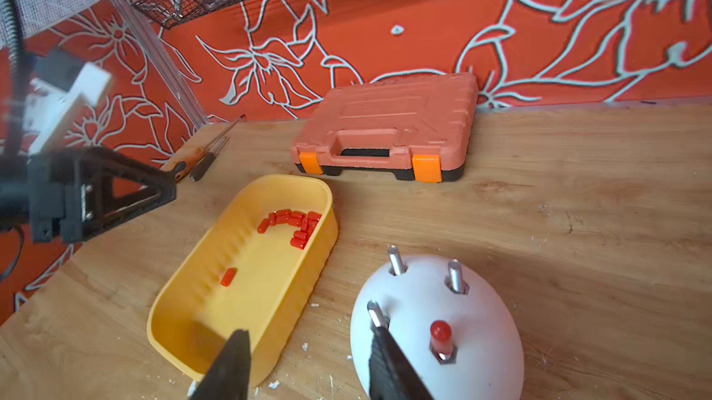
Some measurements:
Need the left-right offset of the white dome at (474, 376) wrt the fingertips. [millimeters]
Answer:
Right: 93 millimeters
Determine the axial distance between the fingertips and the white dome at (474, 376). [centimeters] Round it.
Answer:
About 5 centimeters
